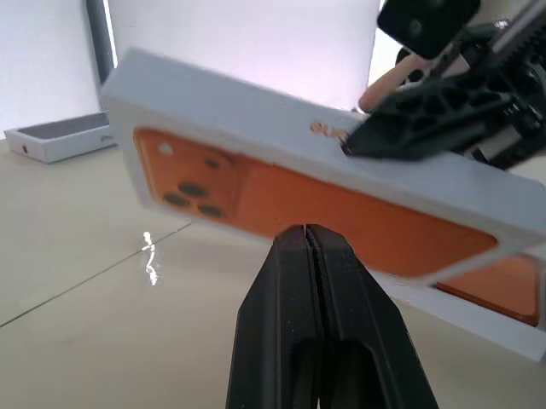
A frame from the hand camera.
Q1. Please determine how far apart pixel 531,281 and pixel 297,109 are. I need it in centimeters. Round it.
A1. That's roughly 21 cm.

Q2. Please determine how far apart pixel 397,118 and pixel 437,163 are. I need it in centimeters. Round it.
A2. That's roughly 3 cm.

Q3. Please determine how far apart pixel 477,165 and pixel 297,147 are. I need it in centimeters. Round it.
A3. That's roughly 8 cm.

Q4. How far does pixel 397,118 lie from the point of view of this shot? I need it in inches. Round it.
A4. Somewhere near 5 in.

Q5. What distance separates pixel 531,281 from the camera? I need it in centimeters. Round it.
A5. Its depth is about 22 cm.

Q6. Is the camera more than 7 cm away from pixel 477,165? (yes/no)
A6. yes

